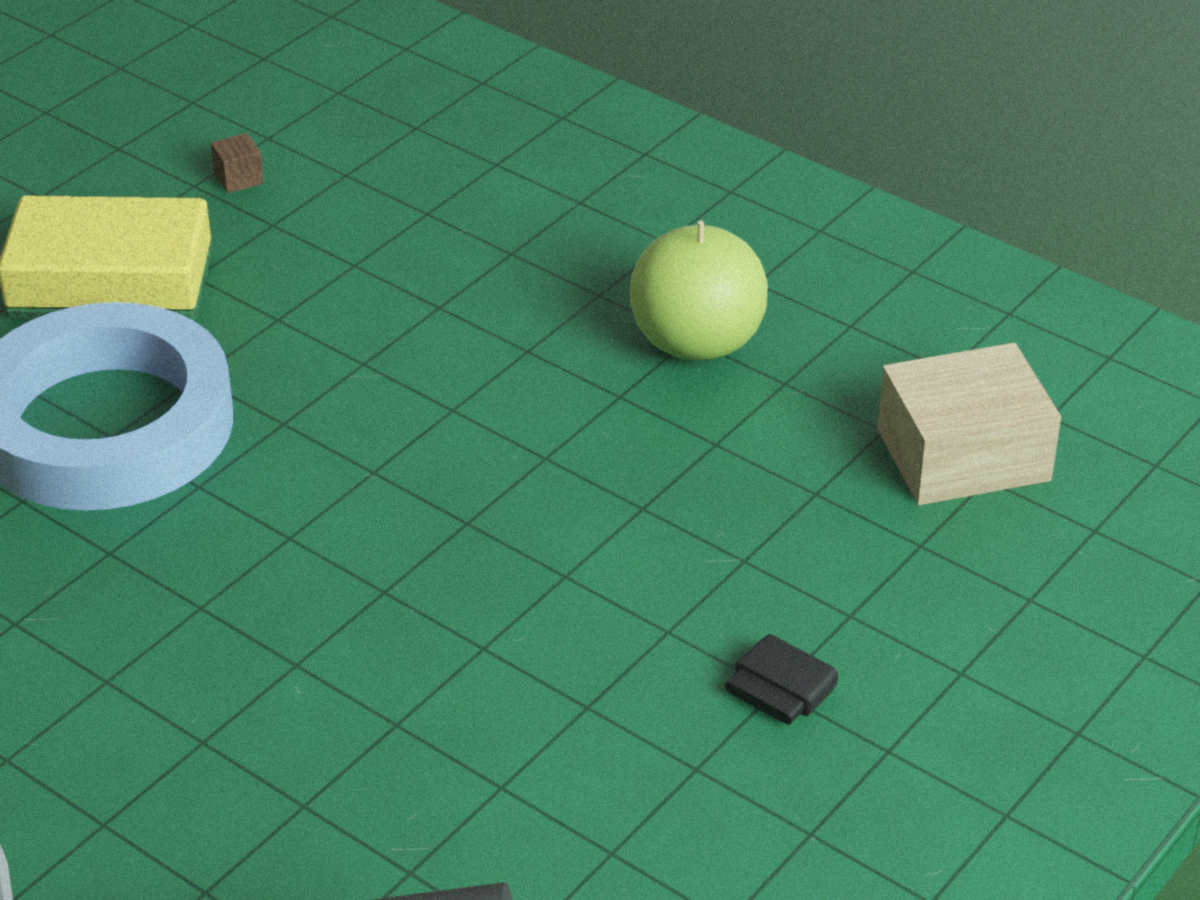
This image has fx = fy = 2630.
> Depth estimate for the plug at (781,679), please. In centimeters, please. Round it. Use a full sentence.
The camera sees the plug at (781,679) at a depth of 101 cm.
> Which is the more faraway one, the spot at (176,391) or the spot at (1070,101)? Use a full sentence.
In terms of distance to the camera, between the spot at (176,391) and the spot at (1070,101) the larger belongs to the spot at (1070,101).
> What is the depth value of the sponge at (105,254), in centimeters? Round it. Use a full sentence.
The sponge at (105,254) is at a depth of 118 cm.
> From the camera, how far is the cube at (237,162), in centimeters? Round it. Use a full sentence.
From the viewpoint of this photo, the cube at (237,162) is 126 cm away.
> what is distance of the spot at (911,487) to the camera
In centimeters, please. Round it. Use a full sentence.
The spot at (911,487) is at a depth of 111 cm.
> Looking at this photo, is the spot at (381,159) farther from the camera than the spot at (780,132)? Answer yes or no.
no
